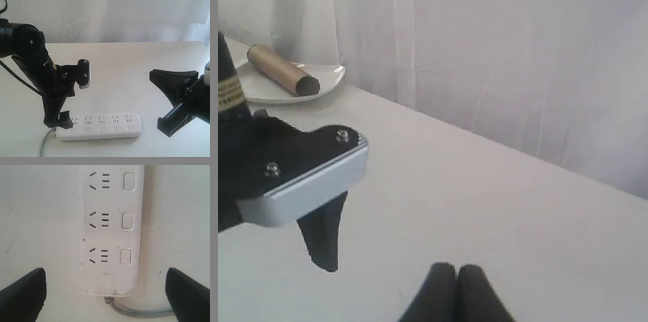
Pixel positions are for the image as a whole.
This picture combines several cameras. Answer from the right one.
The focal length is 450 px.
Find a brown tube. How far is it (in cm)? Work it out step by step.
Position in the image: (279, 70)
Endpoints: (275, 82), (290, 61)
Span in pixels = √((290 - 275)² + (82 - 61)²) = 26 px
True span ≈ 5.0 cm
Depth = focal length · true span / span in pixels = 450 · 5.0 / 26 = 86.5 cm
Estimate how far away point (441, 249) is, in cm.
54.4
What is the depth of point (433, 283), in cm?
10.3
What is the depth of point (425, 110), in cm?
87.7
